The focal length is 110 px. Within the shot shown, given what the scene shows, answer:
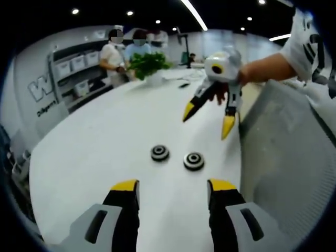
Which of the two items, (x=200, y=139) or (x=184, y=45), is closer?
(x=200, y=139)

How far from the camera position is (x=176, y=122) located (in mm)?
373

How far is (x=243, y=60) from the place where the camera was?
340.9 cm

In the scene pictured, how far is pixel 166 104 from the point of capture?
19.95 inches

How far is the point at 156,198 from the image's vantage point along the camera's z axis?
17.4cm

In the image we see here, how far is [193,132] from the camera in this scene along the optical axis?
31.9 centimetres

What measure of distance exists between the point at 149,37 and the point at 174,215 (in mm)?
4123

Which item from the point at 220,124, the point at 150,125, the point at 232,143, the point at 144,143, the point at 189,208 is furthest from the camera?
the point at 150,125

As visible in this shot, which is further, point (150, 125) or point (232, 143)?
point (150, 125)

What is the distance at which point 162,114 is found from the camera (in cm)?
43.5

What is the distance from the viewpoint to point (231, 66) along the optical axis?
0.173 metres

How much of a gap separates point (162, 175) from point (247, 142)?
0.844ft

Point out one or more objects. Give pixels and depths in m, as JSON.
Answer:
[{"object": "potted plant", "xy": [146, 64], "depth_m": 0.732}]

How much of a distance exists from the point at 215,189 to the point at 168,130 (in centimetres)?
27.1

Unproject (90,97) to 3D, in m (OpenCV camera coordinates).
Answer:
(-1.859, -0.724, 2.004)

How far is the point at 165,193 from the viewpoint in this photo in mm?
182

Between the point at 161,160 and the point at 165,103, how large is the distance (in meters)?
0.342

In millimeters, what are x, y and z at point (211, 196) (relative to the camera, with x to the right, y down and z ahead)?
(34, 57, 77)
